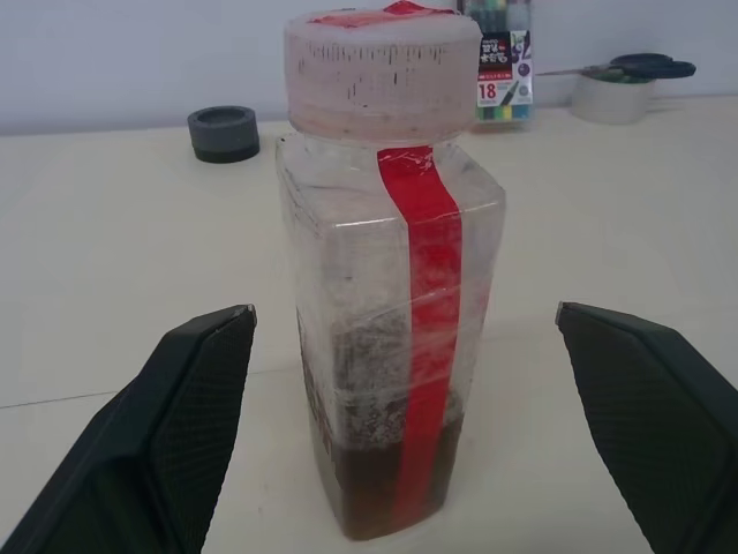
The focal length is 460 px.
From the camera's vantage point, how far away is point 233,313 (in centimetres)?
9.6

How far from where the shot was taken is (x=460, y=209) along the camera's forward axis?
0.293 feet

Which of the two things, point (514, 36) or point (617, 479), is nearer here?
point (617, 479)

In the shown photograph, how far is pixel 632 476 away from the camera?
7.5cm

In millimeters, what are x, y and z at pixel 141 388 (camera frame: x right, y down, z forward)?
(-33, 16, 65)

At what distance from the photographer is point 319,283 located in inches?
3.73

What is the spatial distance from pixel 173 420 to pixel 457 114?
7.2 centimetres

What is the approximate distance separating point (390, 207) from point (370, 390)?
0.159 ft

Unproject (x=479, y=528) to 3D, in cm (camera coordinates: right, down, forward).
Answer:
(3.9, 8.9, 16.1)

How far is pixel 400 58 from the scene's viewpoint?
0.252 feet

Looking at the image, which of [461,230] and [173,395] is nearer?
[173,395]

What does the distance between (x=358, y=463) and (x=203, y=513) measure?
0.064 metres

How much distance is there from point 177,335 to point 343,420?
0.056m

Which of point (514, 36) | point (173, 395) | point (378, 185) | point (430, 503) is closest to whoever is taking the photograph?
point (173, 395)

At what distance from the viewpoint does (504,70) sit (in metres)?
0.463

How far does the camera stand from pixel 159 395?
64mm

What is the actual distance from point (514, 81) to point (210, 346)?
0.479m

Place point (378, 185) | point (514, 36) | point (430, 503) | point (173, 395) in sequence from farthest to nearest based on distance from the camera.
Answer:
1. point (514, 36)
2. point (430, 503)
3. point (378, 185)
4. point (173, 395)

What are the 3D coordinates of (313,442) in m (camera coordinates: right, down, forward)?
(-0.024, 0.067, 0.185)

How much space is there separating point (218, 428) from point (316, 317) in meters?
0.038

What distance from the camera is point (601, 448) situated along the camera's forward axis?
0.277ft

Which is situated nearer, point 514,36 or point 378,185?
point 378,185

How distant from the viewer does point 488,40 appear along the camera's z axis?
45.7 centimetres
